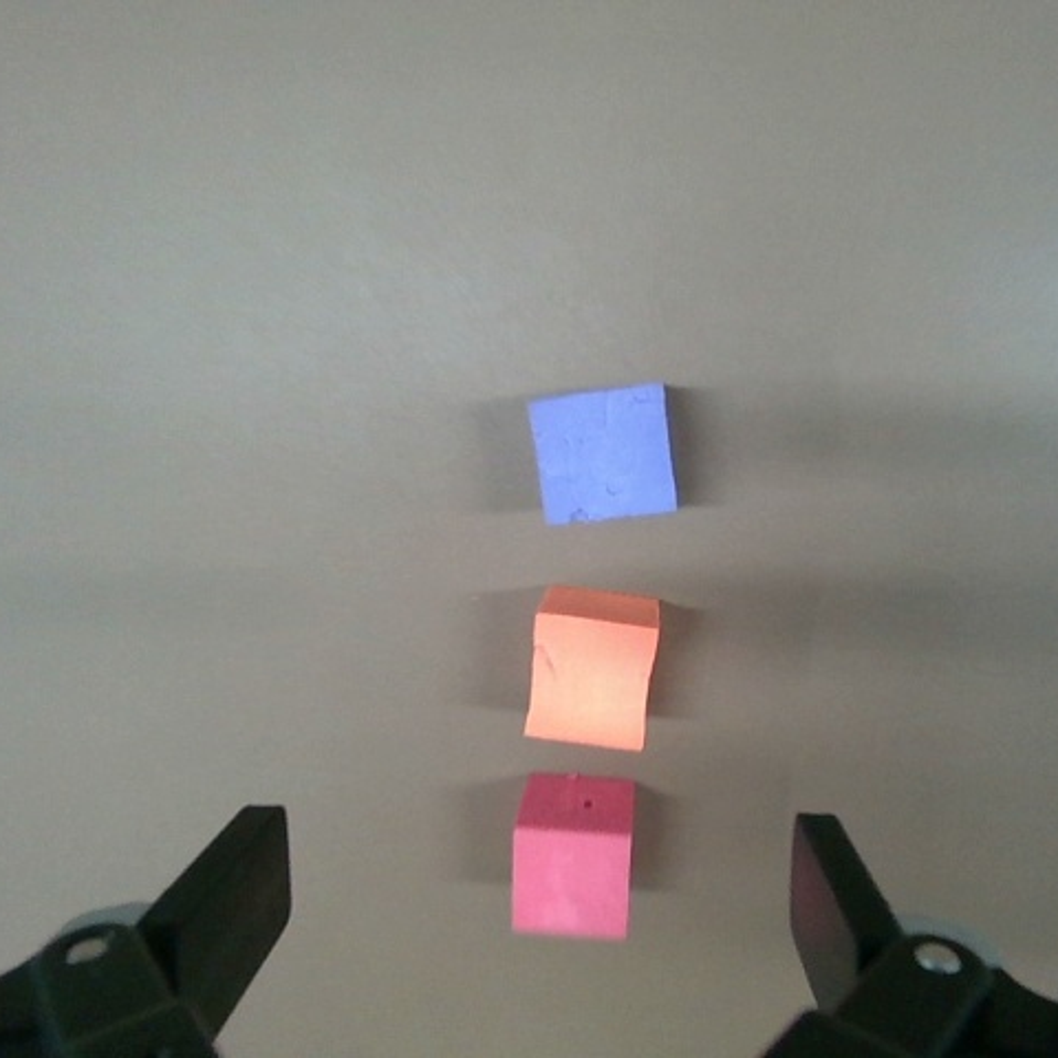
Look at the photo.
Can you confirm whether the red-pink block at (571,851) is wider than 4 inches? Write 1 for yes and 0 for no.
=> 0
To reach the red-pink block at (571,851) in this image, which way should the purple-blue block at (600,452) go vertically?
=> down
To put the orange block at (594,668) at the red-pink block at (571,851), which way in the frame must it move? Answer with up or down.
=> down
